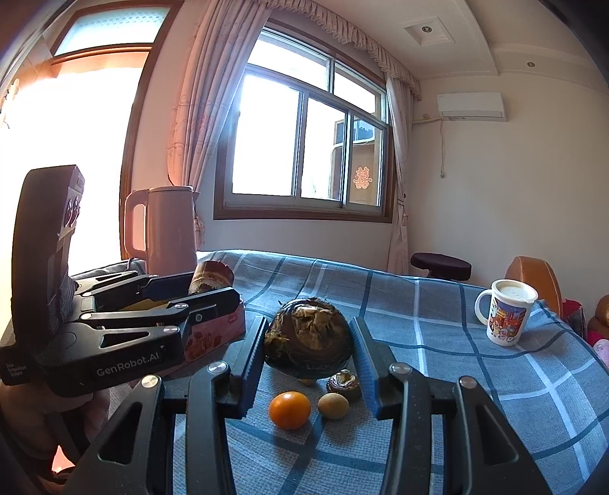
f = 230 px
In the real world, how wide is the dark brown bulb? A rough figure will do.
Answer: 4 cm.
Tell me the distance from the viewpoint to the yellow-green fruit at (333, 406). A rough figure will do.
Answer: 18 cm.
Is the small brown husked fruit at (344, 383) nearer to the camera than the dark brown bulb, or the other way round?
Answer: The dark brown bulb.
Need depth of the cane segment from the camera. A rough figure will do.
Answer: 16 cm.
Find the real distance, not the image one, between the cane segment at (210, 281) and the yellow-green fruit at (333, 406). A rough figure will do.
Answer: 15 cm.
